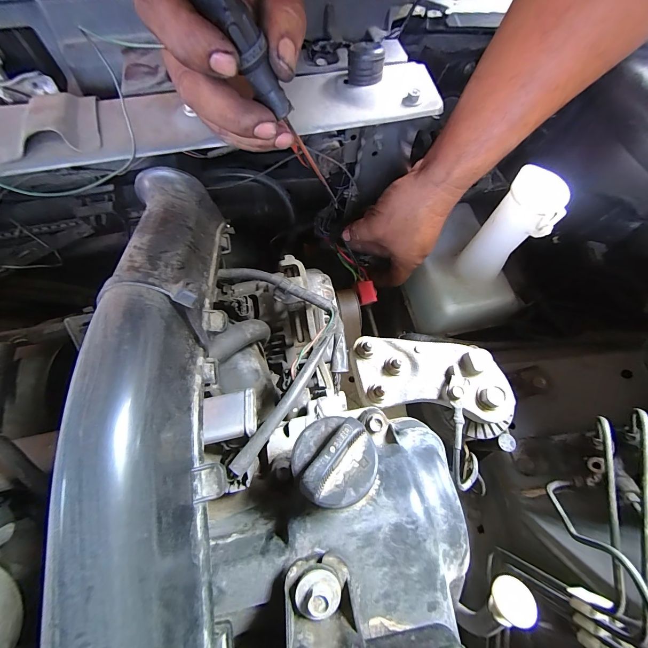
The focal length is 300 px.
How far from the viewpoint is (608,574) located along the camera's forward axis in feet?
0.771

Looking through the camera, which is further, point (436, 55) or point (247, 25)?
point (436, 55)

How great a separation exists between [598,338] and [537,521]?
204 mm

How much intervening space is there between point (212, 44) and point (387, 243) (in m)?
0.220

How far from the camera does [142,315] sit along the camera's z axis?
120mm

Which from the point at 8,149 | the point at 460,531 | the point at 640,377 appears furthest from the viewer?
the point at 640,377

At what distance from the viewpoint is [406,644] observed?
0.447 feet

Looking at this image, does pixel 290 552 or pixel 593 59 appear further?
pixel 593 59

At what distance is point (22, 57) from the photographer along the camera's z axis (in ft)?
1.115

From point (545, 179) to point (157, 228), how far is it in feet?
0.940

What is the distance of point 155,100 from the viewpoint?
0.251m

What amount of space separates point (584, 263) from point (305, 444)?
37.9 cm

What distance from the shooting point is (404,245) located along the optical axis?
315mm

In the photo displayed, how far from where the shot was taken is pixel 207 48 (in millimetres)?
151

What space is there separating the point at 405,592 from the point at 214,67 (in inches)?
11.74

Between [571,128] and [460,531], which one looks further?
[571,128]

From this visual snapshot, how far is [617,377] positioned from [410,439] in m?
0.272

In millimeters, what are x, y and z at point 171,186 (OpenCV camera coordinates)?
(-94, -85, 186)

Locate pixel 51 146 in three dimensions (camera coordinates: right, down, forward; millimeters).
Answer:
(-207, -135, 229)

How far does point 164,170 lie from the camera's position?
18.2cm

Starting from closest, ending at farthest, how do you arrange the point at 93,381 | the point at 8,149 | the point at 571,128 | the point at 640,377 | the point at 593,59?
the point at 93,381 → the point at 593,59 → the point at 8,149 → the point at 571,128 → the point at 640,377

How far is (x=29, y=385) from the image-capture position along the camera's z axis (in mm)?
228

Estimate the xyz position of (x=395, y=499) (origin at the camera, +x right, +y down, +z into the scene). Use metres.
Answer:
(0.041, 0.102, 0.174)
